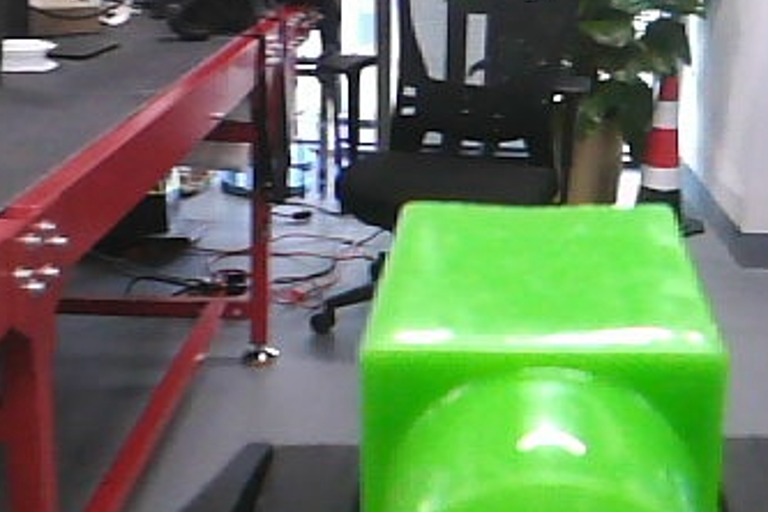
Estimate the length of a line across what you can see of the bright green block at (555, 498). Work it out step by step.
Real size: about 2.8 cm
Edge pixels: (364, 500), (721, 497)
Apparent size = sqrt((721 - 364)^2 + (500 - 497)^2) = 357 px
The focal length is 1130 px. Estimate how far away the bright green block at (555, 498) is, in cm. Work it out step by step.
Distance from the camera = focal length * real size / apparent size = 1130 * 2.8 / 357 = 8.9 cm
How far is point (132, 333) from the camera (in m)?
2.631
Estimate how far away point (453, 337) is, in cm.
9.1
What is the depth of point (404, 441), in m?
0.090
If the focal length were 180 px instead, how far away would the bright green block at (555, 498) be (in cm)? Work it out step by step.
Distance from the camera = focal length * real size / apparent size = 180 * 2.8 / 357 = 1.4 cm
